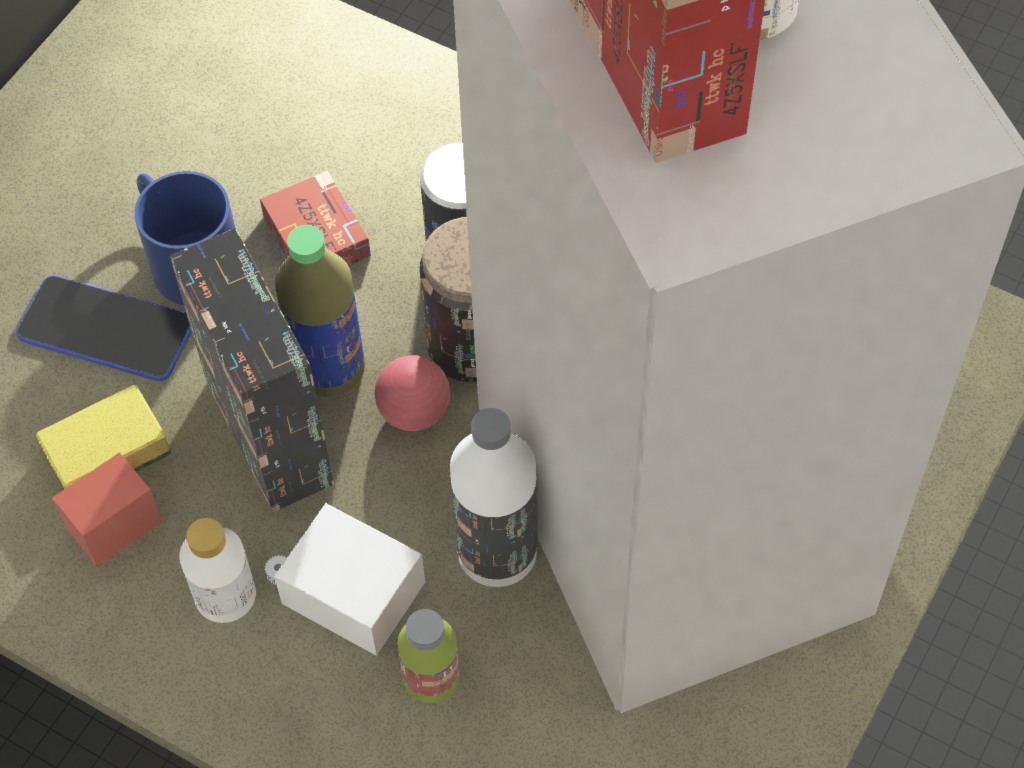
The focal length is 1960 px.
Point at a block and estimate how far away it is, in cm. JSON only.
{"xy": [108, 509], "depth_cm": 164.8}
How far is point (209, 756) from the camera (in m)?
1.599
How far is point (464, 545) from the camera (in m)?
1.630
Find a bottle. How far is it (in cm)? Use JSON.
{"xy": [428, 657], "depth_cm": 155.2}
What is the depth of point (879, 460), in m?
1.385
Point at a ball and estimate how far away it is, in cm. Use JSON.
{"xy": [412, 393], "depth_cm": 169.9}
